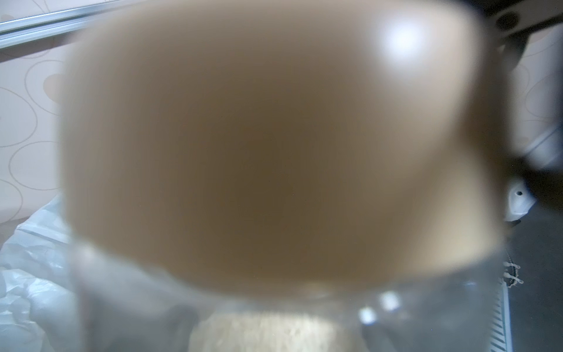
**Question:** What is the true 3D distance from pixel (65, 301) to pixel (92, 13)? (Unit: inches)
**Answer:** 20.5 in

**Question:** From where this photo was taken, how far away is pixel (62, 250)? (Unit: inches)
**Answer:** 8.9 in

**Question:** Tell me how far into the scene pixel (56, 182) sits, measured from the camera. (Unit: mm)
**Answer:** 459 mm

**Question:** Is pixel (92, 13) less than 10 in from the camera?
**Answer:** No

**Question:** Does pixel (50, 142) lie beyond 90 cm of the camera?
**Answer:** No

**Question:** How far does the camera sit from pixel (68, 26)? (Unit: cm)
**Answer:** 38.6 cm

